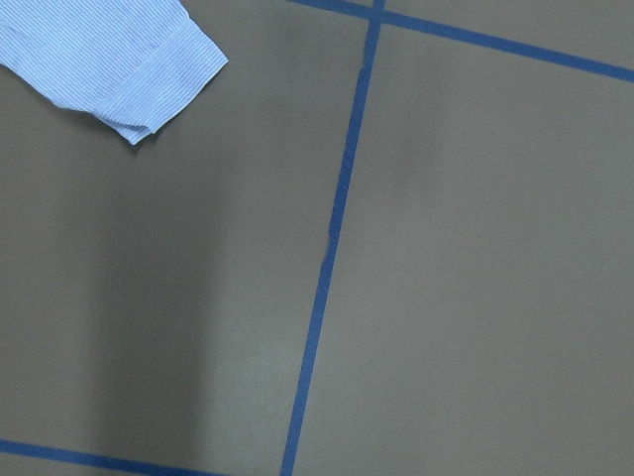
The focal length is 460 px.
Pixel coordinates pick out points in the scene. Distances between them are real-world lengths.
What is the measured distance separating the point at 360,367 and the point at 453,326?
8.6cm

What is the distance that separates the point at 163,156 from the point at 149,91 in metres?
0.050

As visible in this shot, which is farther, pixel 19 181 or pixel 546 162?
pixel 546 162

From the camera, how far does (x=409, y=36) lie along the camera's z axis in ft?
1.230

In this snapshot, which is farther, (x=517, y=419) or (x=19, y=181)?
(x=517, y=419)

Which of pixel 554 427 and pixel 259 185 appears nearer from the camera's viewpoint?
pixel 259 185

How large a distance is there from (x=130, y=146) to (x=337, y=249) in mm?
185

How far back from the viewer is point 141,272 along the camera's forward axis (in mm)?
367

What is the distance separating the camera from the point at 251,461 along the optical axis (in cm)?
38.0

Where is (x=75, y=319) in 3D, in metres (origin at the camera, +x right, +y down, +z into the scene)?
(-0.193, 0.066, 0.365)

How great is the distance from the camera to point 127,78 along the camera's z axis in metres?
0.353

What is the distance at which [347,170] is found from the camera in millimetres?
376

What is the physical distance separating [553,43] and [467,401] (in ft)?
1.024

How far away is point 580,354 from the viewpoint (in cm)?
40.0

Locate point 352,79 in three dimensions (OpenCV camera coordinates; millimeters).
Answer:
(28, -128, 373)

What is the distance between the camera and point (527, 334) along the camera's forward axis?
1.297 ft

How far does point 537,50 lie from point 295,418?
0.369m

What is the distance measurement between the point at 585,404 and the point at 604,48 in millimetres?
308

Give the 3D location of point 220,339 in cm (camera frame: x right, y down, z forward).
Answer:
(-8.0, 8.4, 37.5)

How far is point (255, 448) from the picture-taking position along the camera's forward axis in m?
0.380

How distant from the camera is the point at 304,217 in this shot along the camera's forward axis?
0.375m
